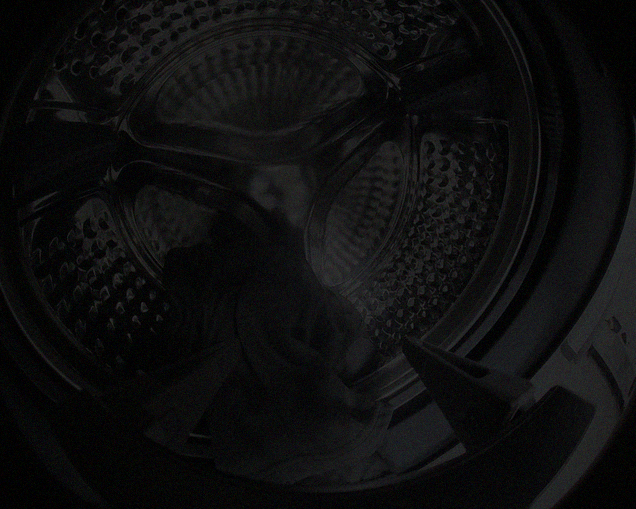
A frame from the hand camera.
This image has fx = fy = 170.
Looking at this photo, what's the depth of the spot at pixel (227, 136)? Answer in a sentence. I'd say 159 mm.
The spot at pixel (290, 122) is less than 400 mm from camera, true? Yes
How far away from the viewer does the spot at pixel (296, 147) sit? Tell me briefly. Close to 182 mm.
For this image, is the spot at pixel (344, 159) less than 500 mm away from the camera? Yes
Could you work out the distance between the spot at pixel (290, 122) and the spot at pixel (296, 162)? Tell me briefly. Best guess: 50 mm.
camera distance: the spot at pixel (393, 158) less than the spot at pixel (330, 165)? No
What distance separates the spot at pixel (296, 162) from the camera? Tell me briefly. About 188 mm from the camera.
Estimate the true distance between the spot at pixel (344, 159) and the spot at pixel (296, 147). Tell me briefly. approx 65 mm
